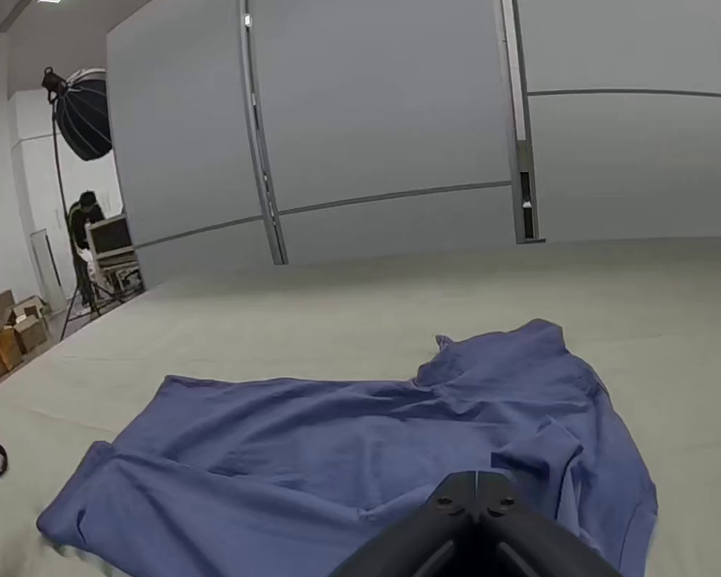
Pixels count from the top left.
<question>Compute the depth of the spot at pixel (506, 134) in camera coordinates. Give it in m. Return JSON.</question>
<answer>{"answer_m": 1.26}</answer>
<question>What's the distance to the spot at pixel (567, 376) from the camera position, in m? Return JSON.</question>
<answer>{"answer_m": 0.38}</answer>
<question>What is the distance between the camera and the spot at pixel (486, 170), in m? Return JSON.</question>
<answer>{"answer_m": 1.33}</answer>
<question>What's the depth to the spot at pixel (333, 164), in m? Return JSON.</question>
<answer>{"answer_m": 1.53}</answer>
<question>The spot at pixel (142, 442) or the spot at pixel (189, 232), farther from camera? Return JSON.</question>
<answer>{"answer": "spot at pixel (189, 232)"}</answer>
